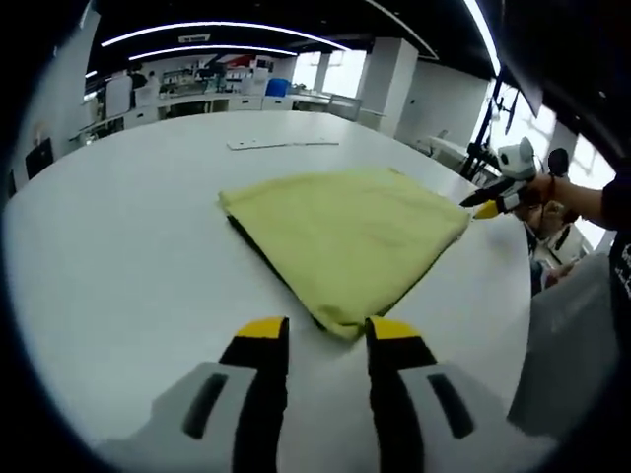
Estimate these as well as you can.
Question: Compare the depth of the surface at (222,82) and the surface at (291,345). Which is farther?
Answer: The surface at (222,82)

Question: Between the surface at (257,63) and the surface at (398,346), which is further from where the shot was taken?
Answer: The surface at (257,63)

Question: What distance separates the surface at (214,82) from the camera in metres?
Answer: Approximately 3.91 m

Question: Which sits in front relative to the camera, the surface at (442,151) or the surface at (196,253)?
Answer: The surface at (196,253)

